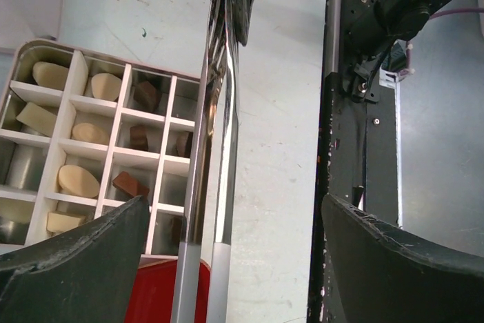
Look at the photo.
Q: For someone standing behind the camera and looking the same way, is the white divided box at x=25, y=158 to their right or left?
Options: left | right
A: left
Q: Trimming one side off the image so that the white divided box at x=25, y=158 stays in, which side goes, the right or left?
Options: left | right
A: right
